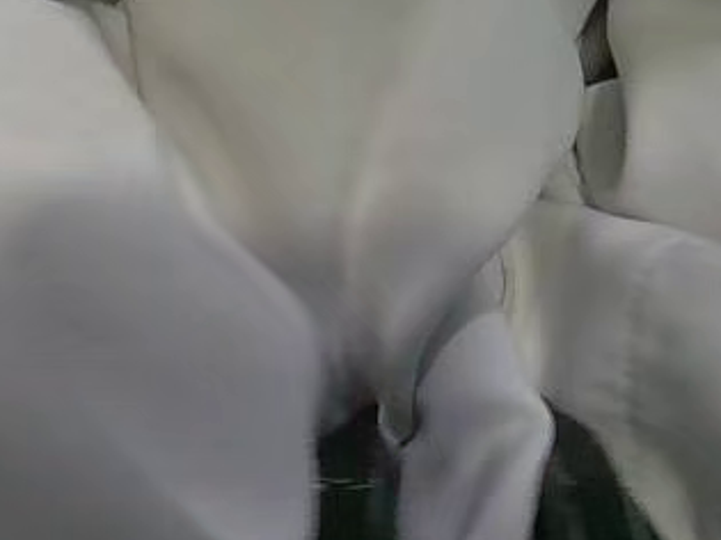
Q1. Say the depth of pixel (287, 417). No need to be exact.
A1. Approximately 8 centimeters

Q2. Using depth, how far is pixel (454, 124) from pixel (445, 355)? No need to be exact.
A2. Approximately 2 centimeters

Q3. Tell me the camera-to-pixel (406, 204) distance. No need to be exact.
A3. Approximately 9 centimeters

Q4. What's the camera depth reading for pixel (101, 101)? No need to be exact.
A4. Approximately 9 centimeters

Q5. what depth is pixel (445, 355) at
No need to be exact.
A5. Approximately 9 centimeters

